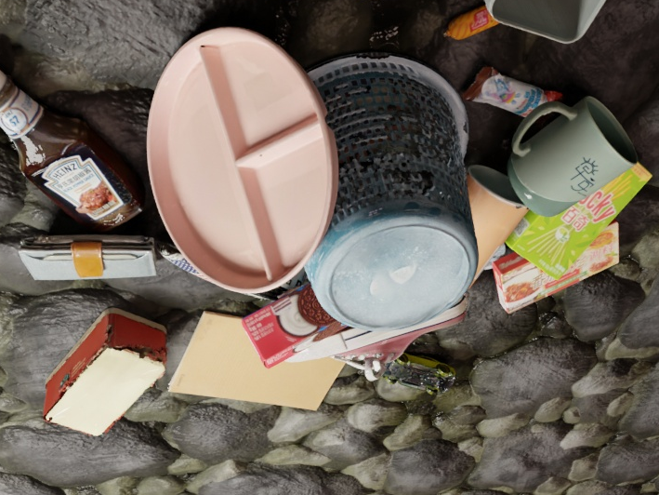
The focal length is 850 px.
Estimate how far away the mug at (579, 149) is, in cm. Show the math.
Edge pixels: (510, 184), (616, 118)
Physical size ≈ 12.5 cm
Size in pixels = √((616 - 510)² + (184 - 118)²) = 125 px
Depth = focal length × physical size / size in pixels = 850 × 12.5 / 125 = 85.0 cm
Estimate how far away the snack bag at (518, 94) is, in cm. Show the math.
Edge pixels: (479, 70), (559, 99)
Physical size ≈ 8.4 cm
Size in pixels = √((559 - 479)² + (99 - 70)²) = 85 px
Depth = focal length × physical size / size in pixels = 850 × 8.4 / 85 = 84.0 cm
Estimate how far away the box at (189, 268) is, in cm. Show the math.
Edge pixels: (157, 250), (304, 283)
Physical size ≈ 16.5 cm
Size in pixels = √((304 - 157)² + (283 - 250)²) = 151 px
Depth = focal length × physical size / size in pixels = 850 × 16.5 / 151 = 92.9 cm
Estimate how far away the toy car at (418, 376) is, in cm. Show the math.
Edge pixels: (386, 363), (453, 382)
Physical size ≈ 9.4 cm
Size in pixels = √((453 - 386)² + (382 - 363)²) = 70 px
Depth = focal length × physical size / size in pixels = 850 × 9.4 / 70 = 114.1 cm
